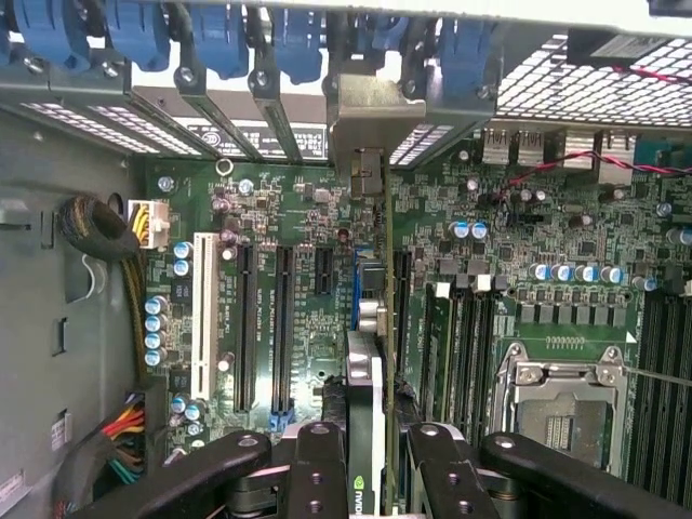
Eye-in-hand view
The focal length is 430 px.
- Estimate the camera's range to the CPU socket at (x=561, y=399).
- 23.6 centimetres.
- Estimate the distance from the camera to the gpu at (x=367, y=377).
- 13.4 centimetres.
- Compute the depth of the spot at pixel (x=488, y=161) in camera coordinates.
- 21.3 centimetres.
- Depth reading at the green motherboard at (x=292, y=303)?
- 22.8 centimetres.
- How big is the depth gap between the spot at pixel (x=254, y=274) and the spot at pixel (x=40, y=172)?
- 7.2 centimetres.
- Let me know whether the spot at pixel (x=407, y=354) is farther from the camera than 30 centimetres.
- No.
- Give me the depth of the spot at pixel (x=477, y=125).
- 13.1 centimetres.
